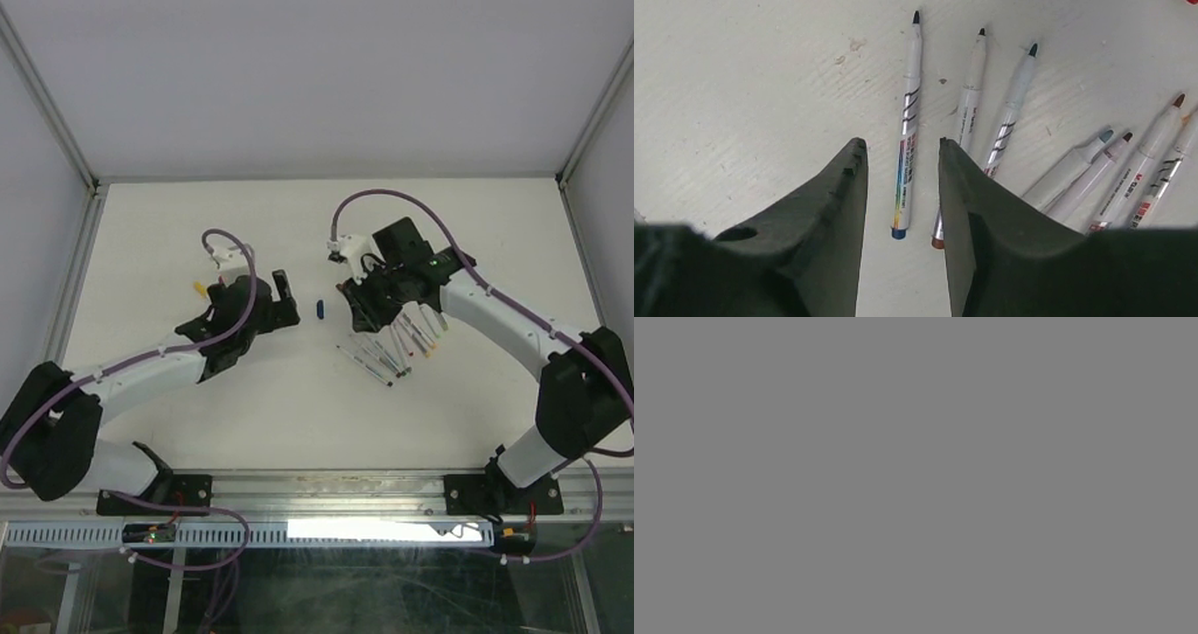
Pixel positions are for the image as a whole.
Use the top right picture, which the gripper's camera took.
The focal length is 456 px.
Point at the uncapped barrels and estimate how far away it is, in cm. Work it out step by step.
Pixel: (909, 128)
Opposite edges: (899, 239), (918, 9)
Size in the image = √((918 - 899)² + (239 - 9)²) = 231 px
Physical size ≈ 13.6 cm
Depth = focal length · physical size / size in the image = 456 · 13.6 / 231 = 26.8 cm
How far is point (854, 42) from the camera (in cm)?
25.9
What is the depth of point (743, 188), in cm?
29.6
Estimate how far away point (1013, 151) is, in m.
0.258
